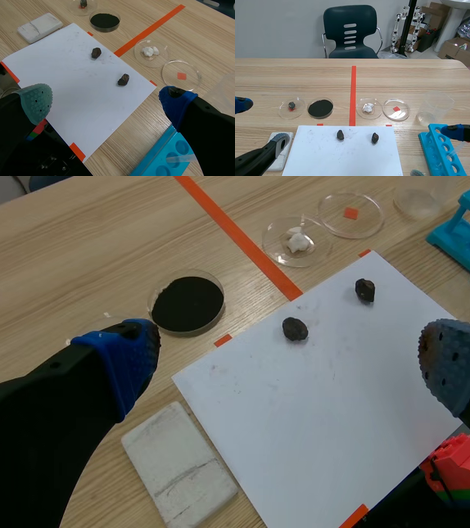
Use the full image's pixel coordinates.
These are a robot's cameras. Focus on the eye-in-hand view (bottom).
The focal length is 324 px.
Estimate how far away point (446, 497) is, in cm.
27.5
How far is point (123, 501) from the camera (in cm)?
27.6
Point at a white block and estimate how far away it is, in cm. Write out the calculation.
Pixel: (179, 474)
Opposite edges: (147, 488), (210, 446)
Size in the image = sqrt((210 - 147)**2 + (488 - 446)**2) = 76 px
Real size ~ 6.1 cm
Distance = focal length * real size / size in the image = 324 * 6.1 / 76 = 26.0 cm
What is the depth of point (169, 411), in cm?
30.1
